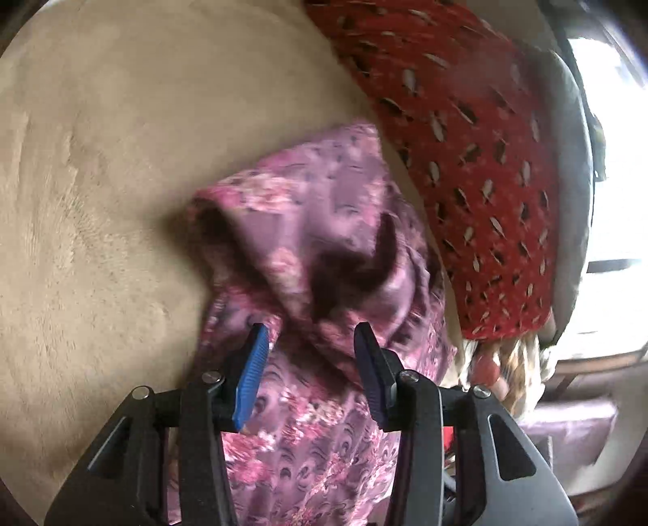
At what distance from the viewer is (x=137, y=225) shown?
13.5cm

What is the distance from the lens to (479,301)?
0.549m

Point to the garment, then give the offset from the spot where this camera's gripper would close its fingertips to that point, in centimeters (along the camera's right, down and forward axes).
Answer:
(486, 162), offset (29.7, -21.5, 19.7)

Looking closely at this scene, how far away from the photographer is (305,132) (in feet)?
0.764

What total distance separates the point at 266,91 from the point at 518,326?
2.627 feet

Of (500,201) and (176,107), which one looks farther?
(500,201)

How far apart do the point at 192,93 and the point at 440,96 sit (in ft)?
1.157

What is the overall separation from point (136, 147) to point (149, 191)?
0.036 metres

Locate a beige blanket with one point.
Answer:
[101, 182]

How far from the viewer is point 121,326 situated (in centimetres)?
12.6

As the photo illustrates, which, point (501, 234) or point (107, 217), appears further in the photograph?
point (501, 234)

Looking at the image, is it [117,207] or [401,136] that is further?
[401,136]

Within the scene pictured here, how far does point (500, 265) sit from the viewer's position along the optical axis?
1.462 feet

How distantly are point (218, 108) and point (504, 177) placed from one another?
17.56 inches

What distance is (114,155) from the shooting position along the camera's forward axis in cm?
11.9

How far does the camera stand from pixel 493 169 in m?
0.329

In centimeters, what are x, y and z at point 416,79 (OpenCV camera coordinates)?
(16.1, -29.4, 28.4)

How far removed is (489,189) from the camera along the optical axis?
0.358 m

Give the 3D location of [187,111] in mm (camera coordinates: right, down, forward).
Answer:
(-101, -124, 153)
